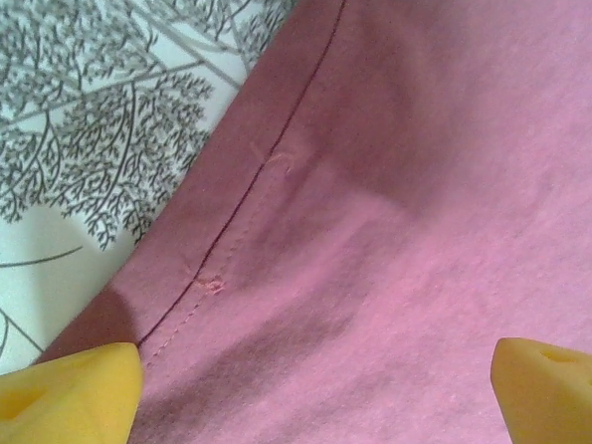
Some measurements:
**To keep away from the cloth at [419, 208], should the gripper head left or head right?**
Left

**With the leaf-printed desk covering at [116, 74] as the goal, is the required motion of the cloth at [419, 208] to the left or to the right in the image?**
Left

**Moving 1.4 cm along the pointing direction, do the gripper's fingertips overshoot the leaf-printed desk covering at [116, 74]? Return a boolean.**
False

